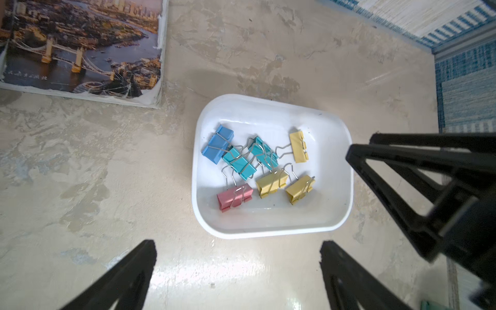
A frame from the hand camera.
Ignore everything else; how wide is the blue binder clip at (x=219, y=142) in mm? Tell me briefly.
28 mm, roughly.
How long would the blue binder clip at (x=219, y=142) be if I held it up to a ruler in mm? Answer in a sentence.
I'd guess 51 mm.
